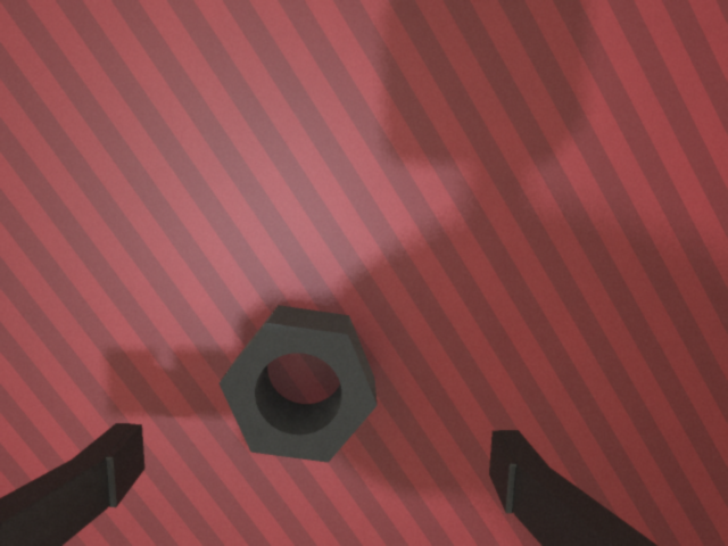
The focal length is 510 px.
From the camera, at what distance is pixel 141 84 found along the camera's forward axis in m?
0.146

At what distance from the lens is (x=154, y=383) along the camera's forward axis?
16.2 cm

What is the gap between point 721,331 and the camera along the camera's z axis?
161mm

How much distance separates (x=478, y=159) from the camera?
15.1 centimetres

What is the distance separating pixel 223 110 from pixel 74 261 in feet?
0.212

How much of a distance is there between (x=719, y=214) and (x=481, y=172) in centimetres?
7.4

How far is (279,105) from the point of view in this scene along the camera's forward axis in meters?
0.147

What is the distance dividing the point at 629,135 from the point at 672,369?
0.075 metres

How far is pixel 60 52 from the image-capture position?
0.144 m

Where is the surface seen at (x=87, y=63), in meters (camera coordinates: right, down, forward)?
(-0.079, -0.060, 0.145)

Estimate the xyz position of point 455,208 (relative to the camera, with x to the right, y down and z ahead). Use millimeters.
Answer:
(28, -19, 153)

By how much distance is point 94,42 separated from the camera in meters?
0.144

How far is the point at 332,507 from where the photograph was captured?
170mm

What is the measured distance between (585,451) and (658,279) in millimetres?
61

